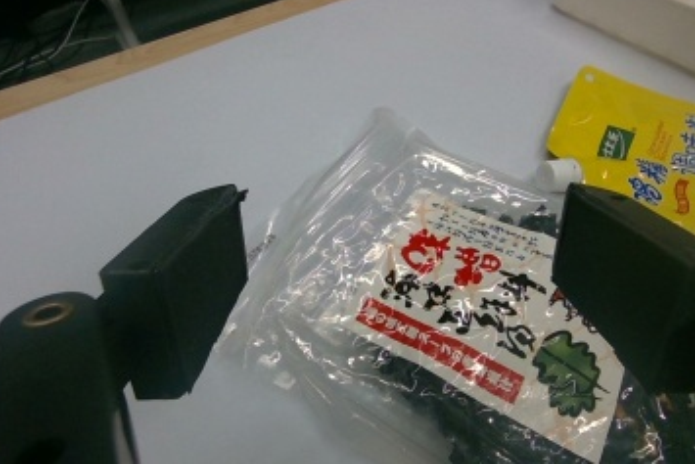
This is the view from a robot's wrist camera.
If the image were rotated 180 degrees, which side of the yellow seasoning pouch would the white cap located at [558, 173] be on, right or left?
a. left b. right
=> b
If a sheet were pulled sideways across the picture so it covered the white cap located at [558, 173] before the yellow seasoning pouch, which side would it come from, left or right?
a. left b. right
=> a
